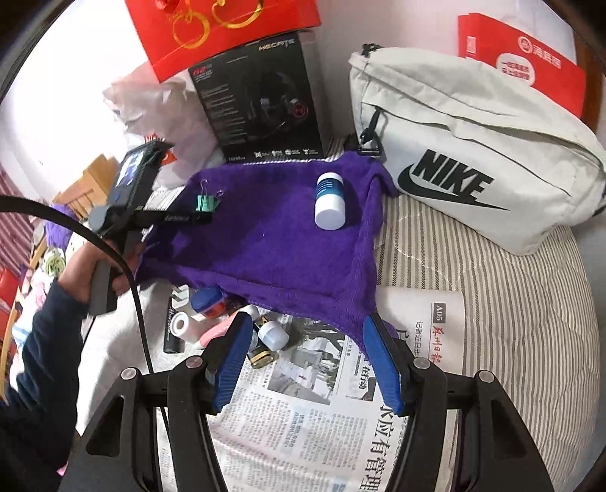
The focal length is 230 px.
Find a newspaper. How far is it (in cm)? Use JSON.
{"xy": [303, 424], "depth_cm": 16.6}
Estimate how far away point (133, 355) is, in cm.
23.1
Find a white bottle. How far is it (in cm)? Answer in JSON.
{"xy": [330, 201], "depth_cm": 26.2}
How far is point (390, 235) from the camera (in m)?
0.27
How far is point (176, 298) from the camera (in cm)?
24.2
